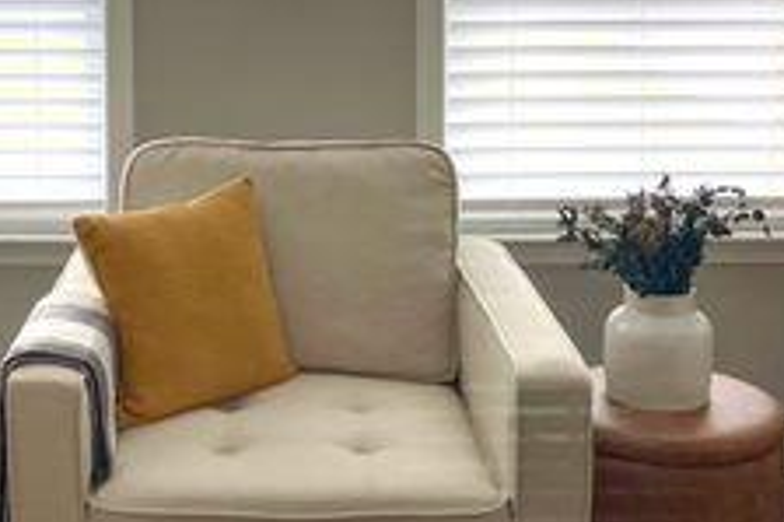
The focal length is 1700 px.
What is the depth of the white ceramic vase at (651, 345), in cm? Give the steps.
Opposite edges: (660, 296), (660, 414)
Real size ≈ 20.7 cm
Size in the image = 414 − 296 = 118 px
Distance = focal length × real size / size in the image = 1700 × 20.7 / 118 = 298.2 cm
